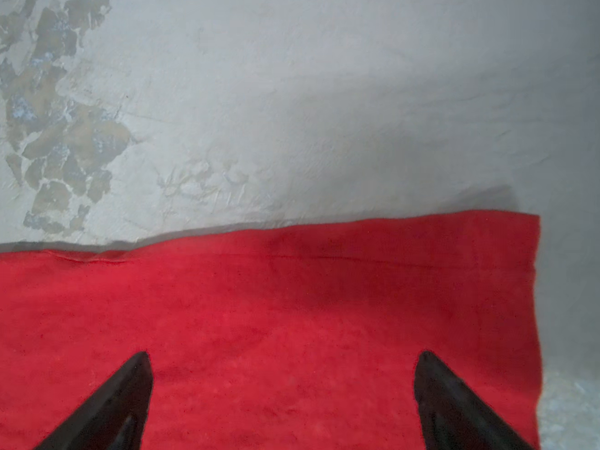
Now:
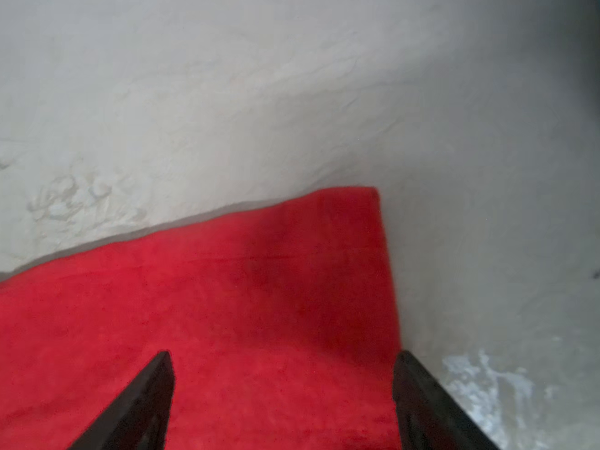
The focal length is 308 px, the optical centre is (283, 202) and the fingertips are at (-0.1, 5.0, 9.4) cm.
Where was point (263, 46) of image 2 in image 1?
[418, 67]
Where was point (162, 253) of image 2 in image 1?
[298, 245]
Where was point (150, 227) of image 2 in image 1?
[285, 219]
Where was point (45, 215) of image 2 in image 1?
[177, 192]
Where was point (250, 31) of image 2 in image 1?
[406, 51]
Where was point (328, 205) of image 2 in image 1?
[480, 225]
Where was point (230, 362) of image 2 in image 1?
[358, 356]
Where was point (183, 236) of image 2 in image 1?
[322, 233]
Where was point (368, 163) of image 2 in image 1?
[517, 190]
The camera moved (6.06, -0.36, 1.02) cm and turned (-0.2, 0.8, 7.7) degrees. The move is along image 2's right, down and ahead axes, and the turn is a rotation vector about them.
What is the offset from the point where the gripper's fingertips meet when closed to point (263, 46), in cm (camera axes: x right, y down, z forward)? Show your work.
Match in image 1: (418, 67)
Lens distortion: small
With the camera's turn undone = (418, 67) rotated by (0.2, -0.8, -7.7) degrees = (394, 50)
Parallax in x = 394 - 263 = 131 px
Pixels from centre = 394 - 283 = 111 px
Depth = (focal length × move right - pixels from centre × move ahead) / parallax = (308 × 6.06 - 111 × 1.02) / 131 = (1866.48 - 113.22) / 131 = 1753.26 / 131 = 13.4 cm
Right of the camera ≈ -0.9 cm
Down from the camera ≈ -6.4 cm
Offset = (right, down, depth) - fingertips = (-0.9, -6.4, 13.4) - (-0.1, 5.0, 9.4) = (-0.8, -11.4, 4.0) cm
Between the fingers? no
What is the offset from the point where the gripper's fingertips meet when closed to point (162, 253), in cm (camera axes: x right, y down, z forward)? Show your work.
Match in image 1: (298, 245)
Lens distortion: small
With the camera's turn undone = (298, 245) rotated by (0.2, -0.8, -7.7) degrees = (299, 242)
Parallax in x = 299 - 162 = 137 px
Pixels from centre = 299 - 283 = 16 px
Depth = (focal length × move right - pixels from centre × move ahead) / parallax = (308 × 6.06 - 16 × 1.02) / 137 = (1866.48 - 16.32) / 137 = 1850.16 / 137 = 13.5 cm
Right of the camera = (x - centre x) × depth / focal length = (162 - 283) × 13.5 / 308 = -5.3 cm
Down from the camera = (y - centre y) × depth / focal length = (253 - 202) × 13.5 / 308 = 2.2 cm
Offset = (right, down, depth) - fingertips = (-5.3, 2.2, 13.5) - (-0.1, 5.0, 9.4) = (-5.2, -2.8, 4.1) cm
Between the fingers? no
